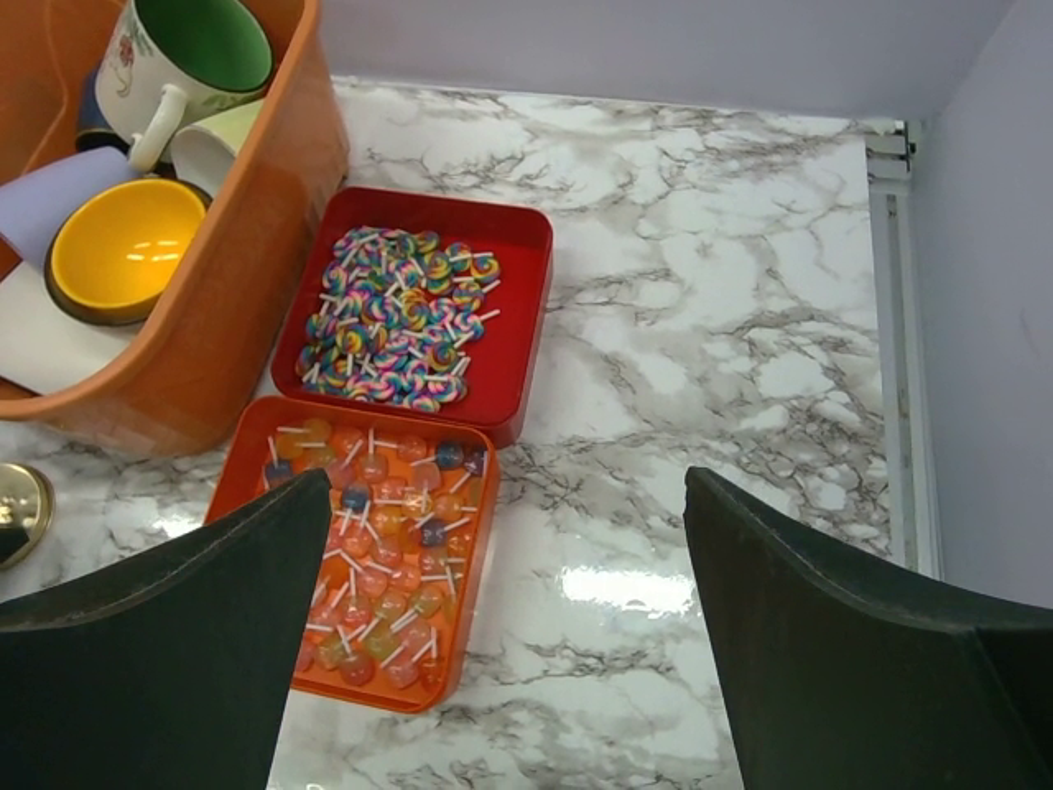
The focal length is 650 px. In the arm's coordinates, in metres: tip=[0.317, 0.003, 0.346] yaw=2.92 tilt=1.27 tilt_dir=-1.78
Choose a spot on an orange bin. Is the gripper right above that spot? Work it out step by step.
Orange bin: pixel (173, 394)
Spot straight below the gripper: (541, 609)
Error right in the image ≈ -0.230 m
Error up in the image ≈ 0.123 m
Image right, in the arm's axes = (cos(yaw), sin(yaw)) = (cos(2.92), sin(2.92)) = (-0.976, 0.220)
Image up, in the arm's axes = (-sin(yaw), cos(yaw)) = (-0.220, -0.976)
Move = error right × image right + error up × image up = -0.230 × (-0.976, 0.220) + 0.123 × (-0.220, -0.976) = (0.197, -0.171) m
Target = tip + move = (0.317, 0.003) + (0.197, -0.171) = (0.514, -0.168) m
Distance to move = √(0.197² + (-0.171)²) = 0.261 m
Lined up (within 0.02 m)? 0.261 ≥ 0.02, so no
